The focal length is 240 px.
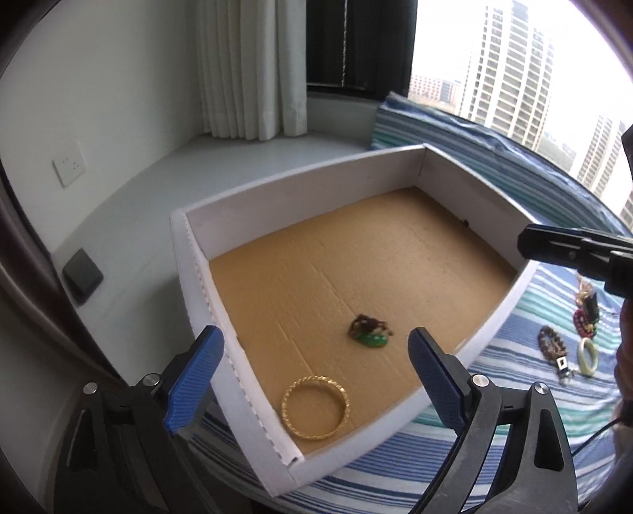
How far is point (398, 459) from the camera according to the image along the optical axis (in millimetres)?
174

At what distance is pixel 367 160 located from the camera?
1.208 feet

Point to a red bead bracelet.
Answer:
(582, 319)

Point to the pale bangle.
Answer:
[586, 356]

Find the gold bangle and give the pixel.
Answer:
[315,408]

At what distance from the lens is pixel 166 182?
513 millimetres

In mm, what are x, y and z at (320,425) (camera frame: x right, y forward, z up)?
(6, 200, -159)

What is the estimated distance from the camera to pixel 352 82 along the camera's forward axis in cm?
63.7

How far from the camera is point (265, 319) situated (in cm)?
27.8

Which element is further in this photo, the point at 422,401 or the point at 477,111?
the point at 477,111

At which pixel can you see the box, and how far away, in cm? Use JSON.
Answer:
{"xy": [491, 328], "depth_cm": 16.6}

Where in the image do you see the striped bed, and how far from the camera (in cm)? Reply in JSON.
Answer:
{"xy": [488, 353], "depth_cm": 24.3}

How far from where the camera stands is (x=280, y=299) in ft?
0.974

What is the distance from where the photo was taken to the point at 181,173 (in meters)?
0.540

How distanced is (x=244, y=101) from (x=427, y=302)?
66.5 cm

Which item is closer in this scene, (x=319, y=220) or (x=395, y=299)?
(x=395, y=299)

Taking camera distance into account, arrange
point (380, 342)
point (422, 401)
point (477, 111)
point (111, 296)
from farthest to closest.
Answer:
point (477, 111) > point (111, 296) > point (380, 342) > point (422, 401)

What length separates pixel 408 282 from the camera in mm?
314

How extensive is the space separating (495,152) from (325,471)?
0.730 metres

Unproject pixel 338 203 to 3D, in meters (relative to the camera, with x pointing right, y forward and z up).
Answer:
(0.040, 0.408, 0.101)

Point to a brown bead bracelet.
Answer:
(552,343)

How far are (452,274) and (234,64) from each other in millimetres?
719

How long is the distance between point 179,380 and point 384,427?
124 mm
